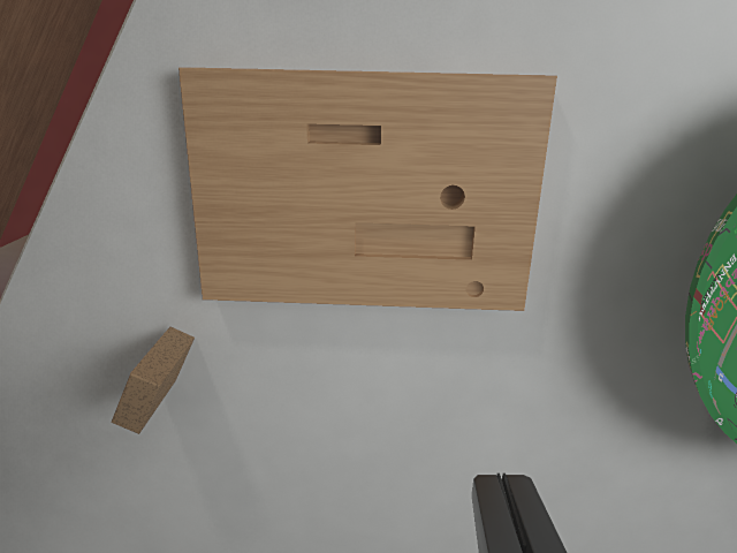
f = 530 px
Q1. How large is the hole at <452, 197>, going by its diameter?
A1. 1.3 cm.

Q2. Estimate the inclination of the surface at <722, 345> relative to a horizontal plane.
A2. 38°.

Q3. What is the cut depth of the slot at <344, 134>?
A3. 0.9 cm.

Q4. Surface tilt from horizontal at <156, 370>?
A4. 90°.

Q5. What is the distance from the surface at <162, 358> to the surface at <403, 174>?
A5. 17.3 cm.

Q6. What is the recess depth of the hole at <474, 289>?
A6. 0.3 cm.

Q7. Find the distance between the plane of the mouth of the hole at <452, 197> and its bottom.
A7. 1.1 cm.

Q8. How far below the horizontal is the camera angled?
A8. 68°.

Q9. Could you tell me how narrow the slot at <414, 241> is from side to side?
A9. 1.9 cm.

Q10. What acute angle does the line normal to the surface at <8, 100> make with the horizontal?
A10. 0°.

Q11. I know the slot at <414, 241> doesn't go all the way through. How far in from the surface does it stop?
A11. 0.5 cm.

